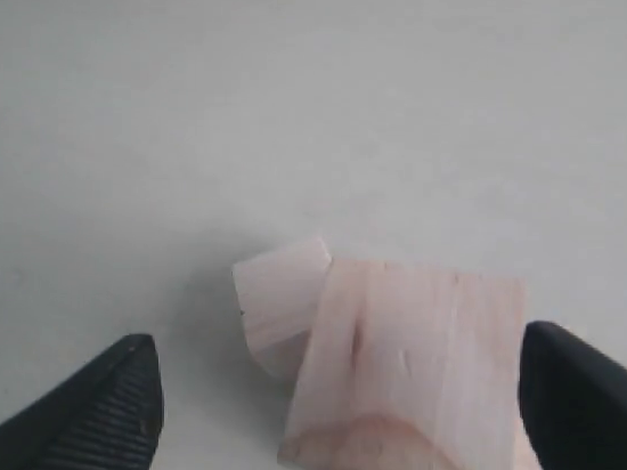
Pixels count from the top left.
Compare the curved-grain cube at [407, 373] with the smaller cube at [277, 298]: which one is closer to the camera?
The curved-grain cube
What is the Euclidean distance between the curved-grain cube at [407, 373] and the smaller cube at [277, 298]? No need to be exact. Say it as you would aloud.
One hundred twenty-seven millimetres
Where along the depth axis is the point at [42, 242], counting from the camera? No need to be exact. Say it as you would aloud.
Three hundred ninety millimetres
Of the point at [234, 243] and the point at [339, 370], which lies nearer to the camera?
The point at [339, 370]
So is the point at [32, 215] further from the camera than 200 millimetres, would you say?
Yes
